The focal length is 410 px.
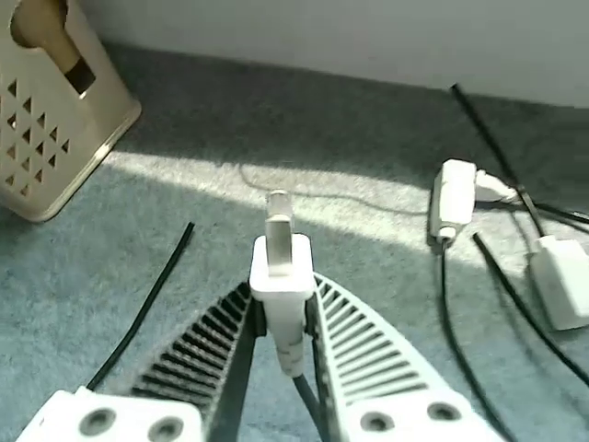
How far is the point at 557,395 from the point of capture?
0.795 ft

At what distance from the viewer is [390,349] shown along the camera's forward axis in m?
0.091

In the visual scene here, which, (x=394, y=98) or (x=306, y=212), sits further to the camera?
(x=394, y=98)

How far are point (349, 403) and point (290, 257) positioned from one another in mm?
34

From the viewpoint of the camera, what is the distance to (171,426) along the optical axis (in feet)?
0.235

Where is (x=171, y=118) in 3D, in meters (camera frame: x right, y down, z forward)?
(-0.114, -0.095, 0.385)

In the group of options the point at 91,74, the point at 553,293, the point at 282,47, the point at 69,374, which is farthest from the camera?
the point at 282,47

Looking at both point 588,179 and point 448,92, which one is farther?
point 448,92

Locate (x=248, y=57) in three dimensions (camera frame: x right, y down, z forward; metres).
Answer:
(-0.044, -0.157, 0.400)

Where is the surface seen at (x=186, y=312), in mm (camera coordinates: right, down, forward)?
(-77, 65, 295)

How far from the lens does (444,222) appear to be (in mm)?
274

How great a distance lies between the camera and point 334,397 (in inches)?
3.16

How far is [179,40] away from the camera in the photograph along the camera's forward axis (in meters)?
0.411

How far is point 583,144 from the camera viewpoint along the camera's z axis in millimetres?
316

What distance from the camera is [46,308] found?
310mm

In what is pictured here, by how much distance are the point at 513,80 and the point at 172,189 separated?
0.288 metres

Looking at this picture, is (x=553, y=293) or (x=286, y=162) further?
(x=286, y=162)

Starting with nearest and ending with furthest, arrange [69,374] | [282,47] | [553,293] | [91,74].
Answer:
[553,293]
[69,374]
[91,74]
[282,47]

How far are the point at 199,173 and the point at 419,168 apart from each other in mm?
180

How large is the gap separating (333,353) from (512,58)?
0.311 metres

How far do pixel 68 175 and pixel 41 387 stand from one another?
0.544 ft

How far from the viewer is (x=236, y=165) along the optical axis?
1.147 feet

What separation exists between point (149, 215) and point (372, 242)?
0.588 ft
